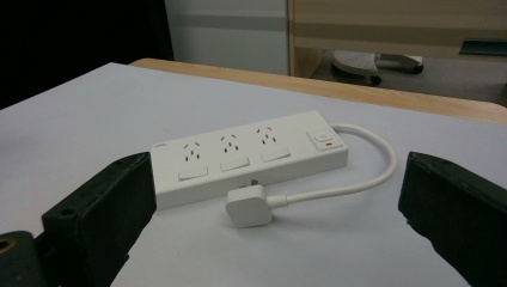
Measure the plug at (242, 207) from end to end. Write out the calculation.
Physical size ≈ 3.5 cm
Edge pixels: (228, 211), (266, 203)
Size in the image = √((266 - 228)² + (211 - 203)²) = 39 px
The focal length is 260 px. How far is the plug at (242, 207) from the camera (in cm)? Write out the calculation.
Distance = focal length · physical size / size in the image = 260 · 3.5 / 39 = 23.3 cm
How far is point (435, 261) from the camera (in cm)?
19.7
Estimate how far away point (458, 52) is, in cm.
116.3
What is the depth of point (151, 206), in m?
0.088
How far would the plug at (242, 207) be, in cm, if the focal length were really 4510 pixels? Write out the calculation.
Distance = focal length · physical size / size in the image = 4510 · 3.5 / 39 = 404.7 cm
